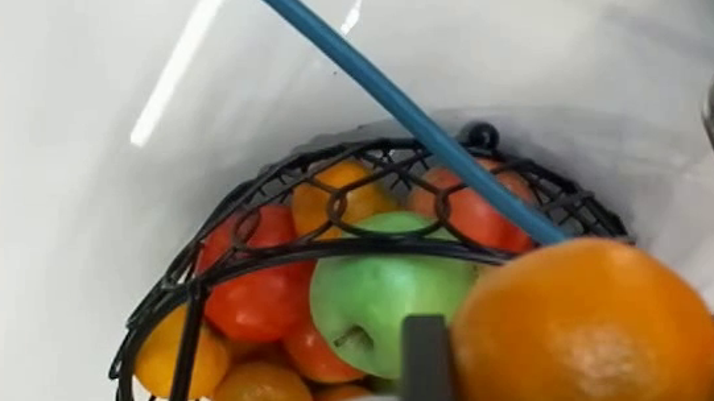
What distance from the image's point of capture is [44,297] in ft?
2.027

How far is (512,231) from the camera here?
41.7cm

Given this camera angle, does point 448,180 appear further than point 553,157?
No

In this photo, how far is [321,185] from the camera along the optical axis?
445mm

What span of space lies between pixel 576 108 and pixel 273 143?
15.2 centimetres

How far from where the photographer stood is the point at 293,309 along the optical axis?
48.3cm

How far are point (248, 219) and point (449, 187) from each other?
0.096 metres

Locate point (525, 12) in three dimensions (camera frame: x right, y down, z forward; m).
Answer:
(0.074, -0.082, 0.429)

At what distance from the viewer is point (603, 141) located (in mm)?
478

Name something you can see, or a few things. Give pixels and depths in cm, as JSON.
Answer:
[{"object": "rack", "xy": [248, 259], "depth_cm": 41.3}]

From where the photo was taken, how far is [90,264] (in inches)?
23.16

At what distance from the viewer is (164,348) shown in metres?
0.462

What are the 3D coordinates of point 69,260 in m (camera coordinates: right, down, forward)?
(-0.173, 0.037, 0.588)

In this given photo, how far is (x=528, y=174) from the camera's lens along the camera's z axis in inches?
18.68

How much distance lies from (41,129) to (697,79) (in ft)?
1.071

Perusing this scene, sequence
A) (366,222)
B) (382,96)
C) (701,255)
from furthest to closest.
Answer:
(701,255) > (366,222) > (382,96)

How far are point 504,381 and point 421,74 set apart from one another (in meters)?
0.326
